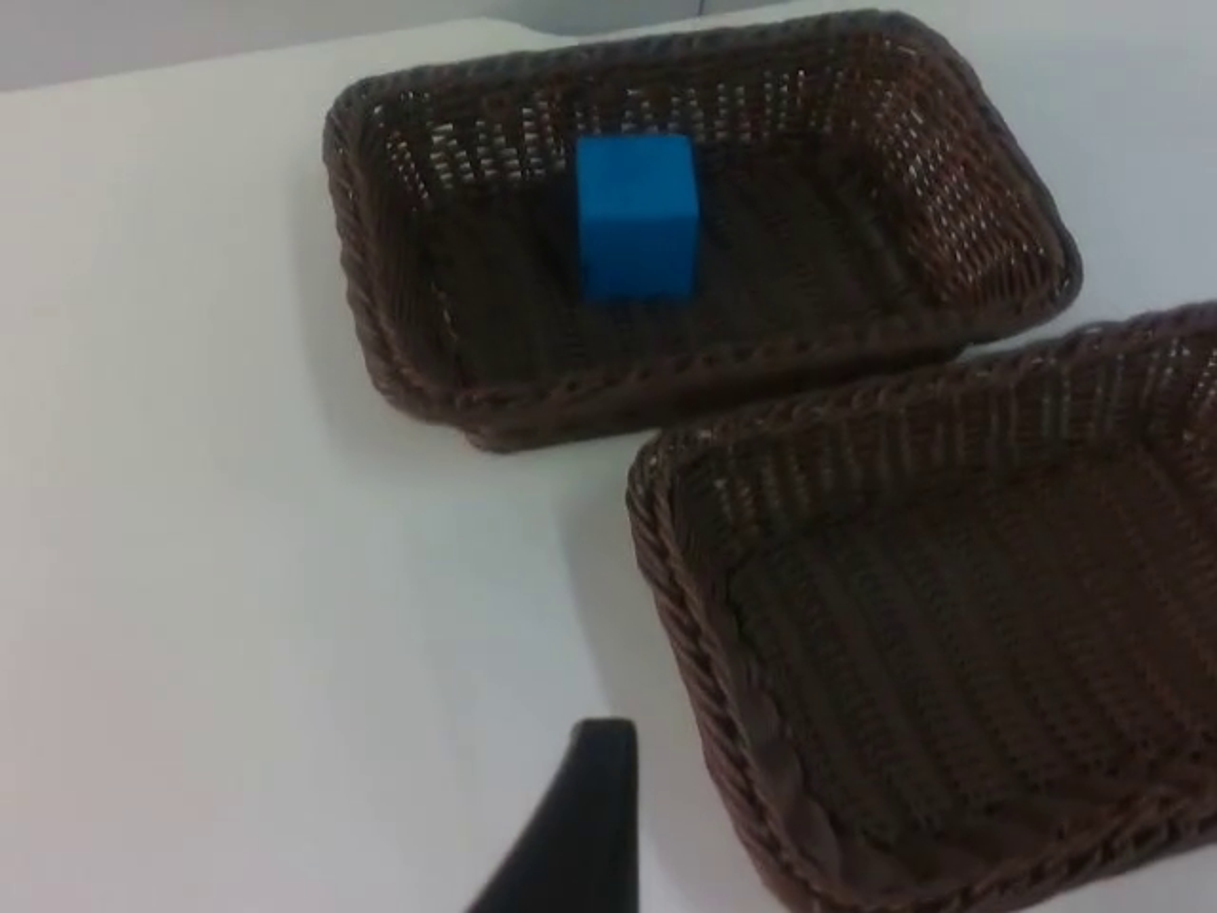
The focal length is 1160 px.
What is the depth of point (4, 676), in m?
0.43
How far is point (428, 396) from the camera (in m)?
0.42
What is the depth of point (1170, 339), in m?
0.47
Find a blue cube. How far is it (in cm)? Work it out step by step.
Location: (637, 213)
Edges: (636, 136), (640, 300)
Size in the image = √((640 - 636)² + (300 - 136)²) = 164 px
Actual size ≈ 6.9 cm
Distance = focal length × actual size / size in the image = 1160 × 6.9 / 164 = 48.8 cm
